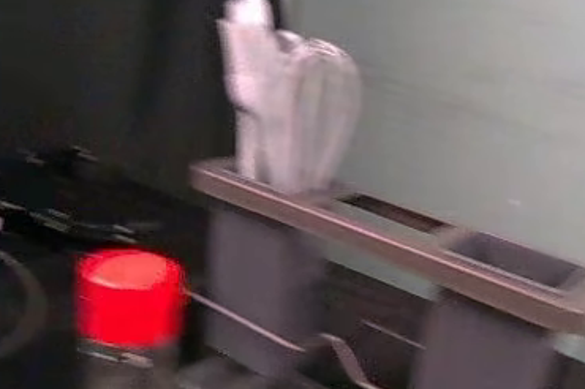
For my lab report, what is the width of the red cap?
3.5 centimeters
